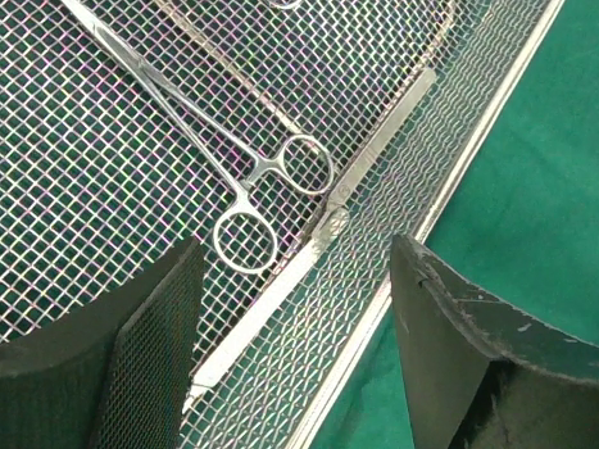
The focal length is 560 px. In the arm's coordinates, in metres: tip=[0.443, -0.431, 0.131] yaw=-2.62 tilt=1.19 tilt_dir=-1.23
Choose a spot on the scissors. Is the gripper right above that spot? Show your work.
Scissors: pixel (149, 77)
Going straight down, the gripper lands at: (200, 282)
Gap right in the image ≈ -0.029 m
Gap up in the image ≈ 0.088 m
Image right, in the arm's axes = (cos(yaw), sin(yaw)) = (cos(-2.62), sin(-2.62)) = (-0.867, -0.498)
Image up, in the arm's axes = (-sin(yaw), cos(yaw)) = (0.498, -0.867)
Move = gap right × image right + gap up × image up = -0.029 × (-0.867, -0.498) + 0.088 × (0.498, -0.867) = (0.069, -0.062) m
New position = tip + move = (0.443, -0.431) + (0.069, -0.062) = (0.512, -0.493) m
Length of the move = √(0.069² + (-0.062)²) = 0.093 m
Lined up (within 0.02 m)? 0.093 ≥ 0.02, so no
